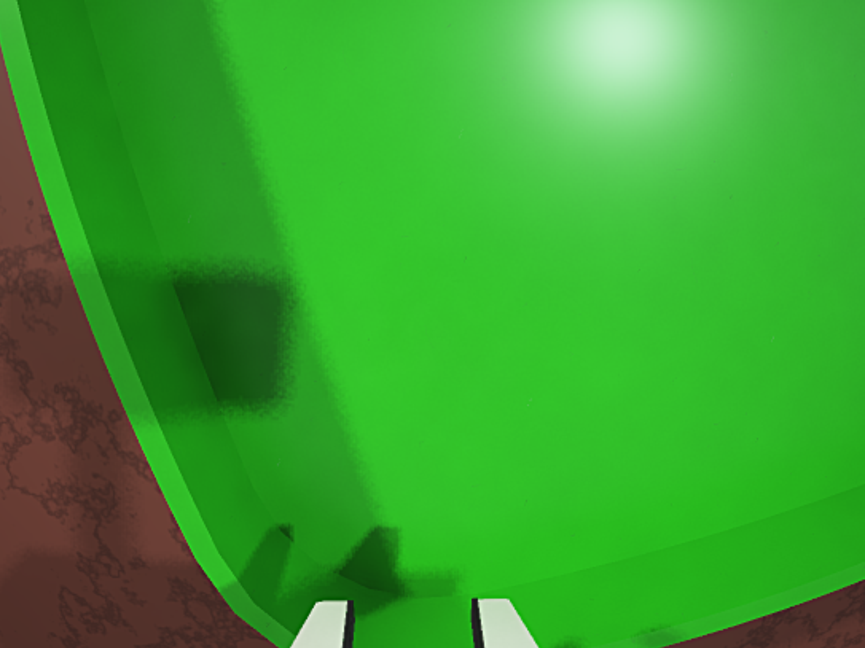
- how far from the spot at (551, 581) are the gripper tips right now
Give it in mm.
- My estimate: 87 mm.
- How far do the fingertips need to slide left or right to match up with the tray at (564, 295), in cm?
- That's 4.0 cm to the right.
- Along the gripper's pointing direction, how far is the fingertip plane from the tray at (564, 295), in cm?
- 6.5 cm more.
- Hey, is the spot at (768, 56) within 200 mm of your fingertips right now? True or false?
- True
